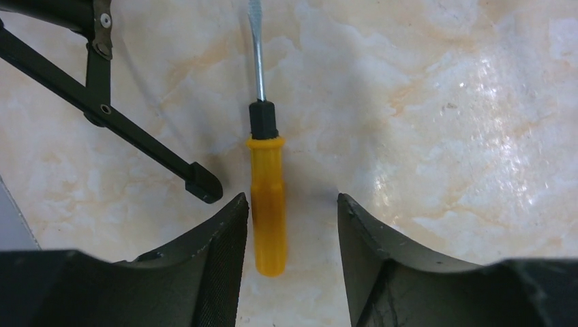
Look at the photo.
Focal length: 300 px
nearer to lens (the spot at [18, 203] / the spot at [324, 107])	spot at [324, 107]
screwdriver pixel	[268, 197]
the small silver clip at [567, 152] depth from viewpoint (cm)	No small silver clip visible.
